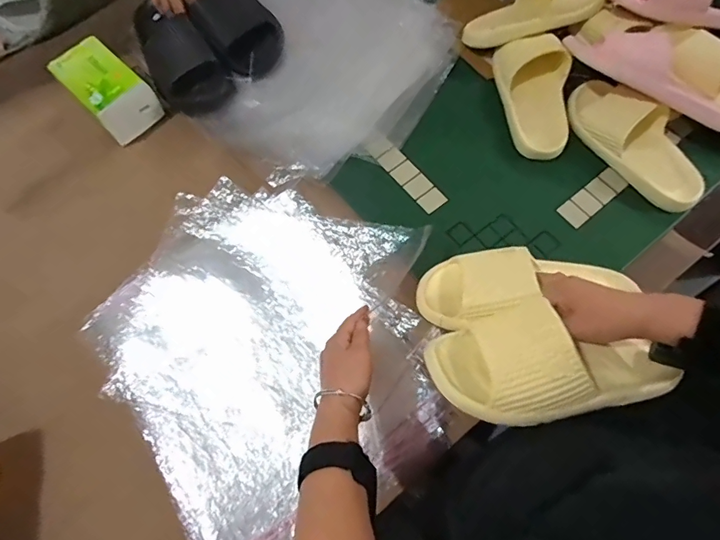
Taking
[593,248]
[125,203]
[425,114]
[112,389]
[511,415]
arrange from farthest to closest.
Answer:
[125,203]
[425,114]
[593,248]
[112,389]
[511,415]

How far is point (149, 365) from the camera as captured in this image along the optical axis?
1.829 feet

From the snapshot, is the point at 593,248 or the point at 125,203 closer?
the point at 593,248

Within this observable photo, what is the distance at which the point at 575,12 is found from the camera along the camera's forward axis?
2.323 ft

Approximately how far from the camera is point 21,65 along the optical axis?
764 millimetres

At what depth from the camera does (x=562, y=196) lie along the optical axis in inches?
25.57

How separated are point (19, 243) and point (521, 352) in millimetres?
733

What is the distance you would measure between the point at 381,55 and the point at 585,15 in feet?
1.109

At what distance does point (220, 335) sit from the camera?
58.1 centimetres

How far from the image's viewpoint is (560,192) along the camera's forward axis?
651 mm

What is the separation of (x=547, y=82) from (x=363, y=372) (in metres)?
0.542

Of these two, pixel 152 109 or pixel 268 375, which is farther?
pixel 152 109

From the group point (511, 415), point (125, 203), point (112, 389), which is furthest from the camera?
point (125, 203)

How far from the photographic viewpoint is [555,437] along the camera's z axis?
37.2cm

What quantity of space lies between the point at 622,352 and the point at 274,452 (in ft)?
1.331

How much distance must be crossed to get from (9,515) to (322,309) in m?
0.485

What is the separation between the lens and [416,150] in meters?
0.668

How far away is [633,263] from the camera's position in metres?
0.611

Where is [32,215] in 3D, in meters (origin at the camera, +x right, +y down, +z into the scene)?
(-0.521, -0.086, 0.693)

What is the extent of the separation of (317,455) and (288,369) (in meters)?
0.208

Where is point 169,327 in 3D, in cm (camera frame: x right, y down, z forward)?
(-25.3, 7.6, 57.9)

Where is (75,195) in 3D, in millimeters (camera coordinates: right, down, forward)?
(-482, -127, 739)

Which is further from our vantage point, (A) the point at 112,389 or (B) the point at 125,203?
(B) the point at 125,203
